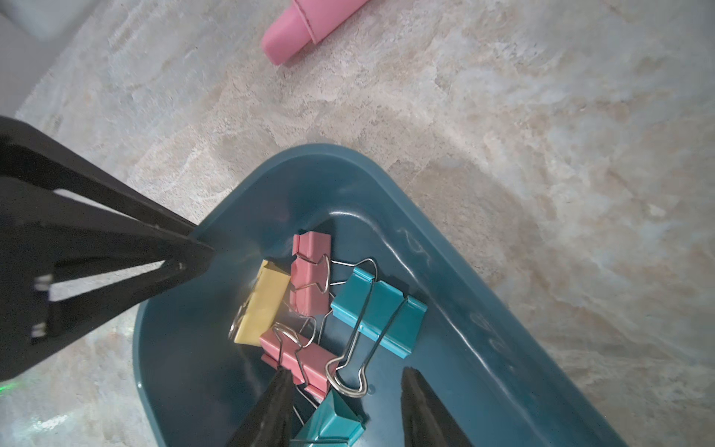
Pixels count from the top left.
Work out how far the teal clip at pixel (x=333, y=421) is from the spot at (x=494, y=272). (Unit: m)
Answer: About 0.127 m.
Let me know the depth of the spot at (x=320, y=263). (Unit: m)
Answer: About 0.168 m from the camera.
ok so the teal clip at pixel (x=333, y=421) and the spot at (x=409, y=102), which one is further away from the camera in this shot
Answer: That would be the spot at (x=409, y=102).
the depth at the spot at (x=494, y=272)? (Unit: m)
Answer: It's about 0.154 m away.
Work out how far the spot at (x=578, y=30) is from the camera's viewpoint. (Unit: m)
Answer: 0.159 m.
